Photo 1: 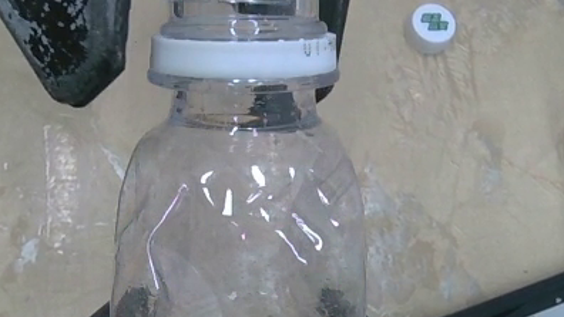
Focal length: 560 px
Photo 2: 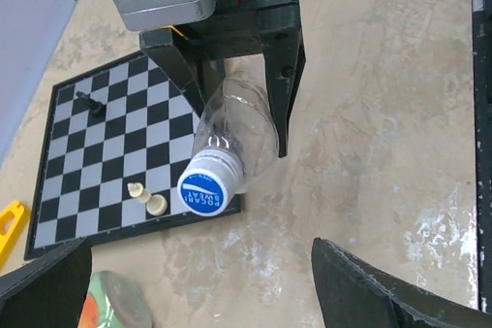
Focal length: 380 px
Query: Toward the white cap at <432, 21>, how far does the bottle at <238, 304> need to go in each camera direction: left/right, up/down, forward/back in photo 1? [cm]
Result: right: 12.3 cm, then up: 14.7 cm, then forward: 27.0 cm
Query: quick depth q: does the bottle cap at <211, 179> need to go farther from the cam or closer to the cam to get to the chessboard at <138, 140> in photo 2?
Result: farther
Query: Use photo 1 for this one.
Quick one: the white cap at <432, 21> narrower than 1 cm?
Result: no
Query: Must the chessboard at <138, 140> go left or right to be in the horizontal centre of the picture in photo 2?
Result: right
